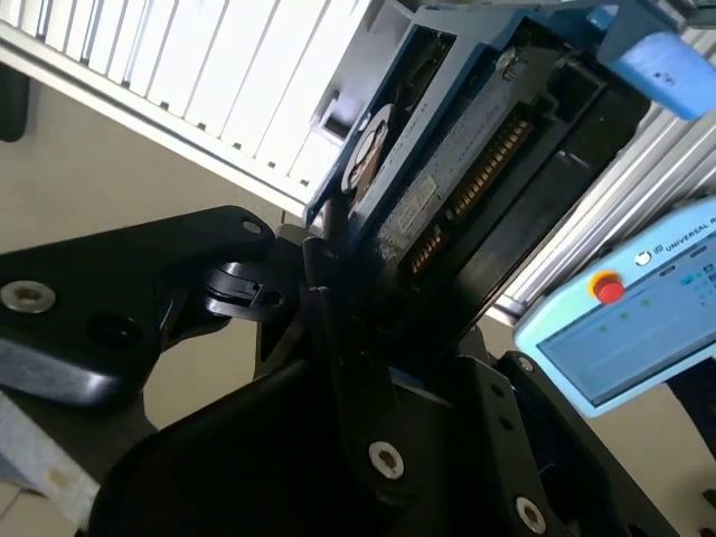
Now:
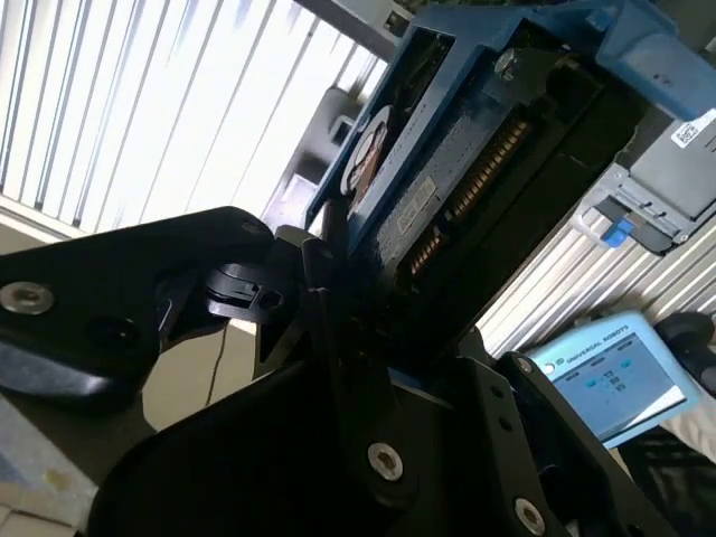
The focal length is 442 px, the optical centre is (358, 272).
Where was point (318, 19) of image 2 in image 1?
out of view
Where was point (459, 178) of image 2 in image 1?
on the gripper
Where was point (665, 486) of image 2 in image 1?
out of view
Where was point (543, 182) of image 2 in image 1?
moved
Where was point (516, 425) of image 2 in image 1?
on the gripper
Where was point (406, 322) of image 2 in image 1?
moved
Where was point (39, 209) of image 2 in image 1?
[86, 64]
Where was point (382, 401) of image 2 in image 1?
on the gripper
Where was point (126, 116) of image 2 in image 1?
out of view
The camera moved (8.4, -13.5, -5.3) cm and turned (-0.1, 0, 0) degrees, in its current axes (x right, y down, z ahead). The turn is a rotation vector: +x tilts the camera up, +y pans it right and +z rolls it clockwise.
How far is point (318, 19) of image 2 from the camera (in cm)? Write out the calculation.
Same point in image 1: out of view, so can't triangulate
Estimated depth ≈ 38.7 cm
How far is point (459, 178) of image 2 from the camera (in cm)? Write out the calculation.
Same point in image 1: it moves with the camera, so can't triangulate
Estimated depth ≈ 9.7 cm
